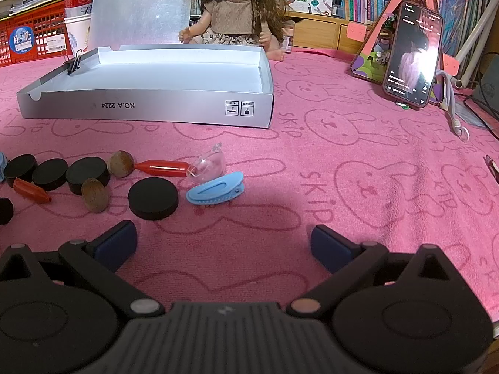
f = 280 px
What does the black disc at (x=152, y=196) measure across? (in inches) 1.3 inches
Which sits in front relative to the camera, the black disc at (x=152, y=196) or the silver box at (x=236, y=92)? the black disc
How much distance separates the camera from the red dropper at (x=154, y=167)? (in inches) 7.7 inches
